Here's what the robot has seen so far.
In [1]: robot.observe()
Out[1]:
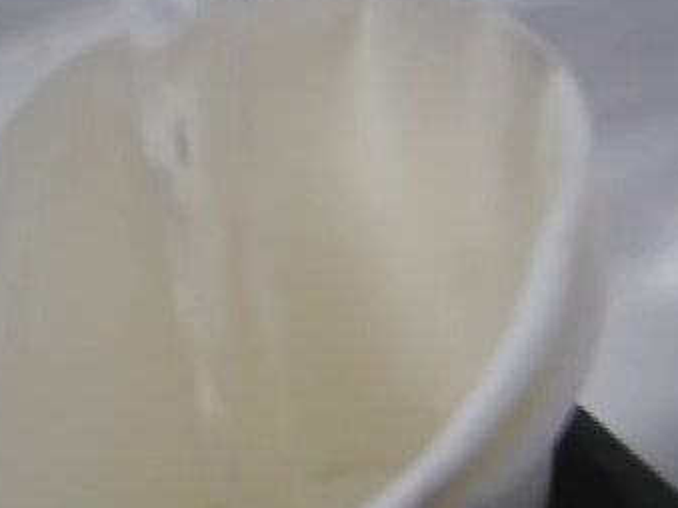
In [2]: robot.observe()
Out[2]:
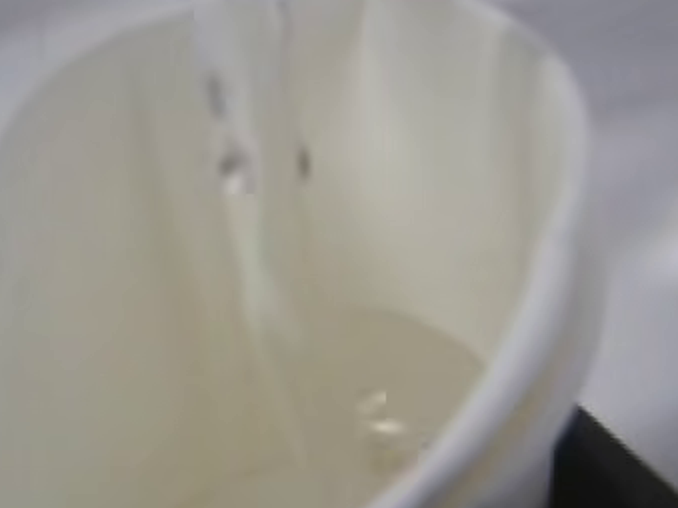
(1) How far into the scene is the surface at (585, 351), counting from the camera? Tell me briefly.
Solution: 22.5 cm.
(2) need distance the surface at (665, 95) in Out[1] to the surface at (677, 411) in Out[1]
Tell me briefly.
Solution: approx 11.3 cm
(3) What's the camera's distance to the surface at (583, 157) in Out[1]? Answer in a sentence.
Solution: It's 26.8 cm away.
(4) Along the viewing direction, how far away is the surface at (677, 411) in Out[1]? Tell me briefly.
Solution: 21.3 cm.
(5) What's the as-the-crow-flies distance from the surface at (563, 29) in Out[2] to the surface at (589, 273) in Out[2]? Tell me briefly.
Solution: Around 11.4 cm, point to point.
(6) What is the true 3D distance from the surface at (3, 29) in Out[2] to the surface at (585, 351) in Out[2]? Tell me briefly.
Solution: Approximately 30.0 cm.
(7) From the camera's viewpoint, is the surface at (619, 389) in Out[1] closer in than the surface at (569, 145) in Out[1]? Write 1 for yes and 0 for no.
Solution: 1
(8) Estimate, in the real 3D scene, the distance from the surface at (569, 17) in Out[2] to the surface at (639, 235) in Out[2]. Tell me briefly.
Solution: Around 10.5 cm, point to point.
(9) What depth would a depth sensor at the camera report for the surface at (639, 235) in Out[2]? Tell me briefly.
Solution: About 25.2 cm.
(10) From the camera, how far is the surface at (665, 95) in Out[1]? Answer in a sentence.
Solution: The surface at (665, 95) in Out[1] sits about 28.9 cm away.
